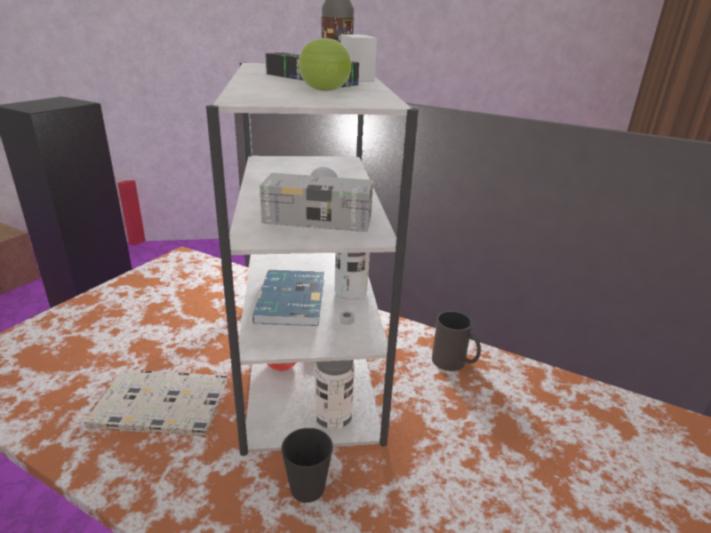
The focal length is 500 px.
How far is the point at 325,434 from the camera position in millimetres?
851

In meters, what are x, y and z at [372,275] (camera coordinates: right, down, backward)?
(0.061, 0.033, -1.757)

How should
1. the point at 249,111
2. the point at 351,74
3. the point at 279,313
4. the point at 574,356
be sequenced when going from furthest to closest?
1. the point at 574,356
2. the point at 279,313
3. the point at 351,74
4. the point at 249,111

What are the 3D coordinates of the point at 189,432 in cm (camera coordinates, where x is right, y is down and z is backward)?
(-31.9, 31.9, -96.4)

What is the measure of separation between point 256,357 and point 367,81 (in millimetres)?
524

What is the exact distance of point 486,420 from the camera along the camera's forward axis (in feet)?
3.38

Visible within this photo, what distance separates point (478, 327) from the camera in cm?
163.1

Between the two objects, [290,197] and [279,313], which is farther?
[279,313]

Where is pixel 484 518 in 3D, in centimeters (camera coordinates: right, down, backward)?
(21.5, 41.9, -83.4)

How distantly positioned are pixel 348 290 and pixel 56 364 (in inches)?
27.51

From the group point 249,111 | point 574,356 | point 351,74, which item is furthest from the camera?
point 574,356

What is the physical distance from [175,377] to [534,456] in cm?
75.4

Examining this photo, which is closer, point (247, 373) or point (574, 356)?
point (247, 373)

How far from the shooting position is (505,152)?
137.1cm

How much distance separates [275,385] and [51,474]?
0.43 m

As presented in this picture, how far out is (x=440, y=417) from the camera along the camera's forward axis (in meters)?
1.04

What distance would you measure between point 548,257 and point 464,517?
0.83 metres

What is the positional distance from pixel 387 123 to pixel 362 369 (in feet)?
2.49

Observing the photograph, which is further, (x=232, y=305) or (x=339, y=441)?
(x=339, y=441)

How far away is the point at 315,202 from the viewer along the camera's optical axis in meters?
0.80

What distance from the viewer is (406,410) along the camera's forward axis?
3.439ft

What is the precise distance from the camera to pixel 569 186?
132.5 cm

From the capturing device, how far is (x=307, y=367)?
1.15 m
